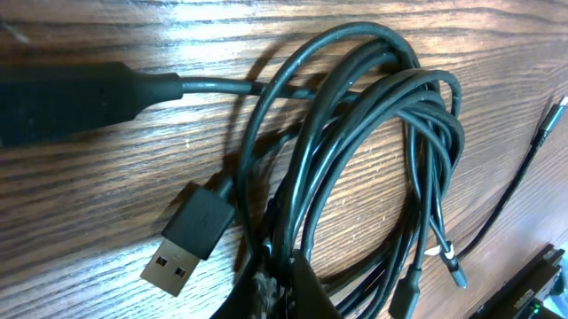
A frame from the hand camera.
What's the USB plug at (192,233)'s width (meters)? 0.015 meters
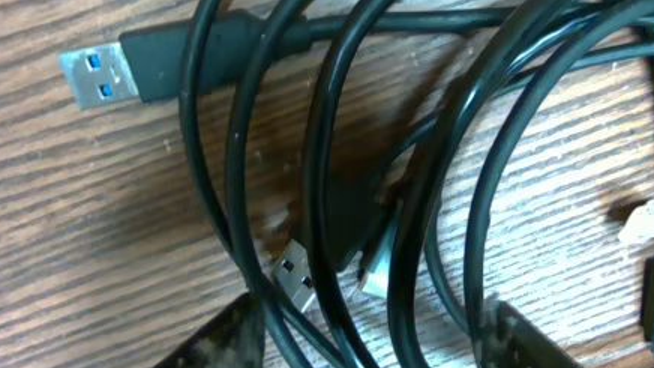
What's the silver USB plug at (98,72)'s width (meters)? 0.013 meters
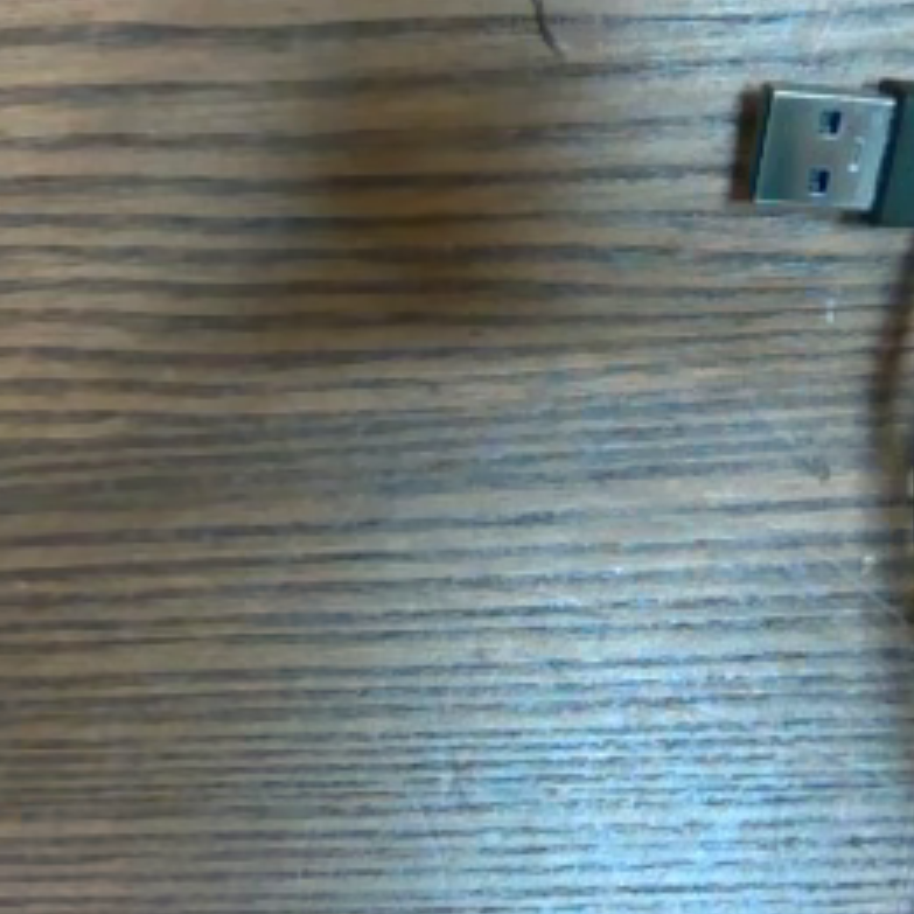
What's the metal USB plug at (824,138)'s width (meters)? 0.013 meters
